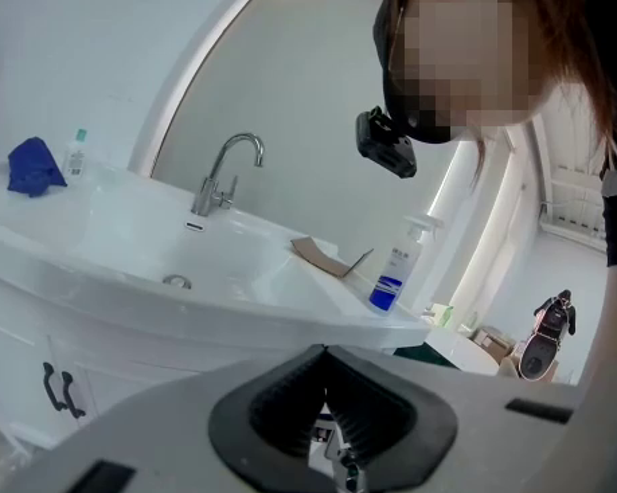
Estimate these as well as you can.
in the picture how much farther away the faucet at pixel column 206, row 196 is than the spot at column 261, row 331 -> 12.3 inches
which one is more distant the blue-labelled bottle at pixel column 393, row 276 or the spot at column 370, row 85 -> the spot at column 370, row 85
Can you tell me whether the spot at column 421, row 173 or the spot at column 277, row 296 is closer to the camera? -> the spot at column 277, row 296
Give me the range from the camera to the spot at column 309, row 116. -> 30.9 inches
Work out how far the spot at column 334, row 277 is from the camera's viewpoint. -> 22.9 inches
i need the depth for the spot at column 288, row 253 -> 24.1 inches
